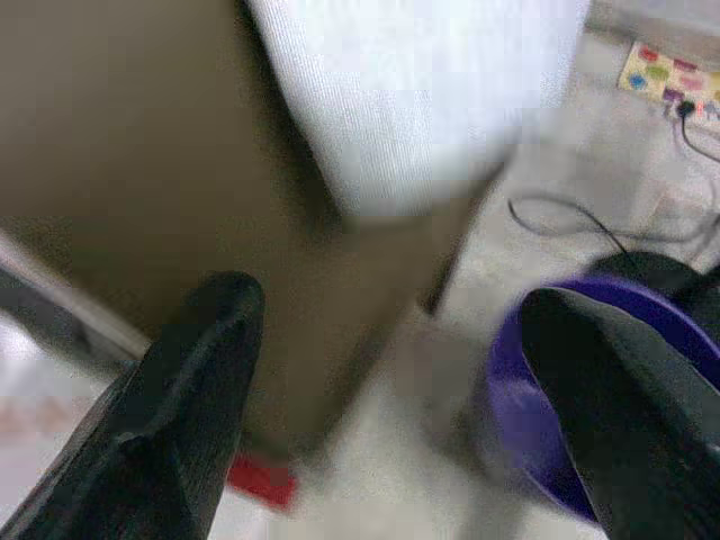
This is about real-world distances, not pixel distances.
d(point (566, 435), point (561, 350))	1.6 cm
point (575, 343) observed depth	8.2 cm
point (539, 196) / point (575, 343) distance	89.5 cm
